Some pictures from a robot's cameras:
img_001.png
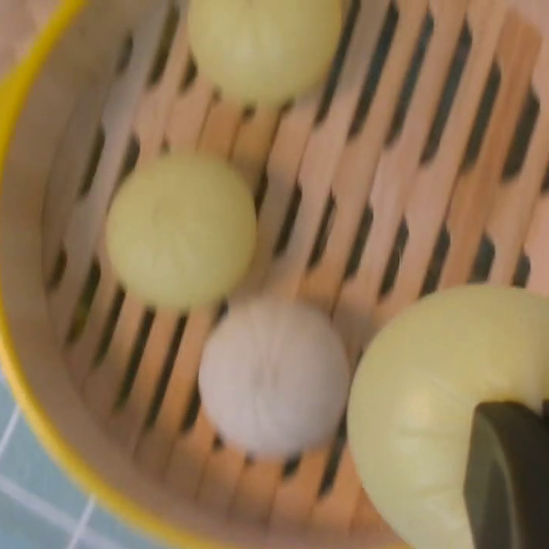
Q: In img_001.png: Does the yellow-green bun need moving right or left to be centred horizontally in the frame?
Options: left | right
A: right
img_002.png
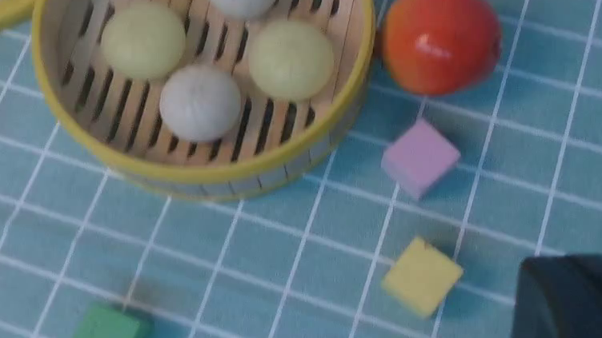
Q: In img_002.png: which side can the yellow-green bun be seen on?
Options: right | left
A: left
